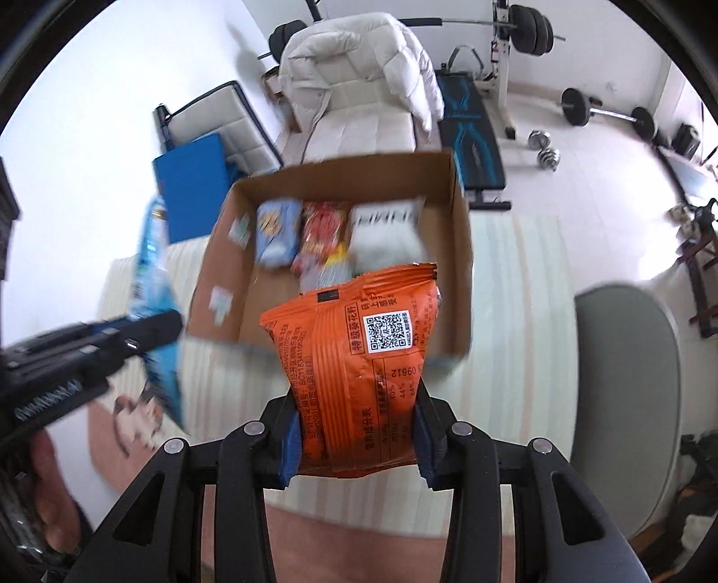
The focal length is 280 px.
<question>Checking: how far is the orange packet seen at (355, 359) from my camera right now in metres?</question>
<answer>0.091</answer>
<question>Checking: how far is the red pack seen at (321, 229) from my camera right now in metres?</question>
<answer>0.386</answer>
<question>Checking: how far is the white pack seen at (386, 229) from my camera right now in metres?</question>
<answer>0.326</answer>
<question>Checking: how far is the white chair seen at (359, 90) from my camera right now in metres?</question>
<answer>0.887</answer>
<question>Checking: how far is the pale blue pack seen at (276, 231) from my camera right now in metres?</question>
<answer>0.388</answer>
<question>Checking: how far is the surface at (465, 170) from my camera right now in metres?</question>
<answer>1.097</answer>
<question>From where the camera stands, is the surface at (579, 323) or the weight bench seen at (471, 126) closer?</question>
<answer>surface at (579, 323)</answer>
<question>How far back from the lens is the surface at (343, 314) in metres?</question>
<answer>0.100</answer>
